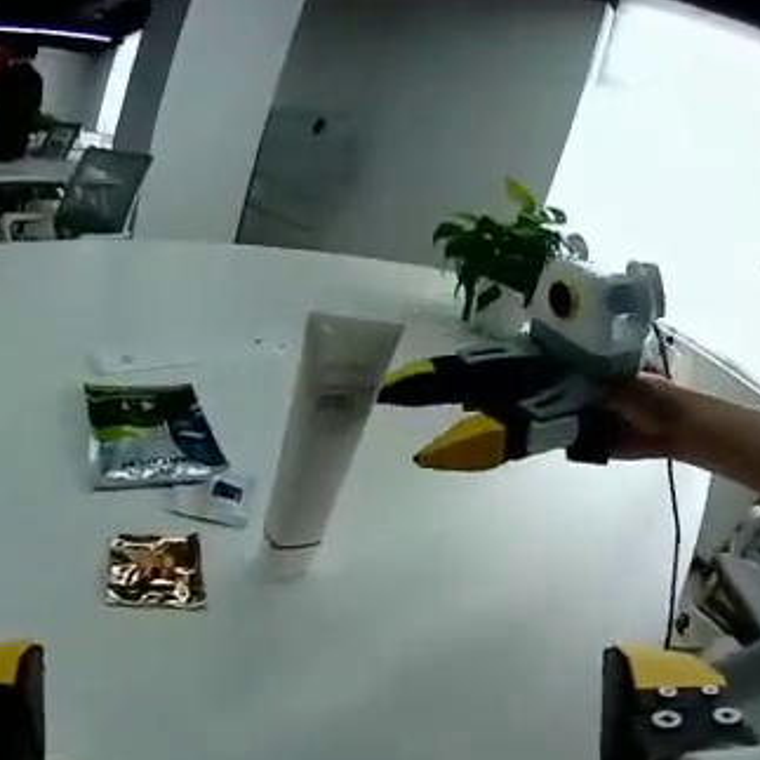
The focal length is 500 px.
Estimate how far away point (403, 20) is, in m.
2.435
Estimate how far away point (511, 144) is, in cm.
225.0
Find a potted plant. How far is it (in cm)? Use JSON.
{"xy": [500, 255], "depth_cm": 97.9}
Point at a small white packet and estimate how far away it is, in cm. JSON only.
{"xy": [222, 500], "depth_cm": 38.2}
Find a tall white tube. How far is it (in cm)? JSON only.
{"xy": [349, 349], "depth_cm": 25.3}
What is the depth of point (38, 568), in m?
0.274
